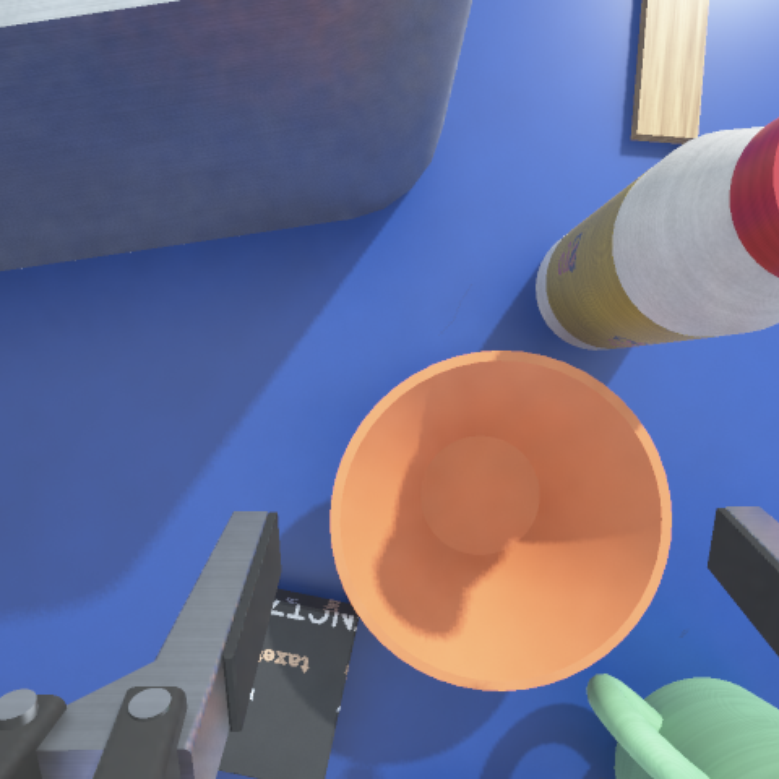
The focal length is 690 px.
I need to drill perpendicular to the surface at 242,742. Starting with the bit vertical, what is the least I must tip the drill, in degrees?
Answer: 0°
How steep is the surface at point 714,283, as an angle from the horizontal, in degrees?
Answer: 73°
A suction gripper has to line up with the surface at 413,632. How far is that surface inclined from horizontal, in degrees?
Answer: 60°
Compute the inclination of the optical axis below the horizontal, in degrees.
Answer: 89°
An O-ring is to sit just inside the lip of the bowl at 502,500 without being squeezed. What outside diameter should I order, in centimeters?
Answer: 8.8 cm
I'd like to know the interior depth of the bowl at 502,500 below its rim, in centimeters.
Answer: 4.1 cm
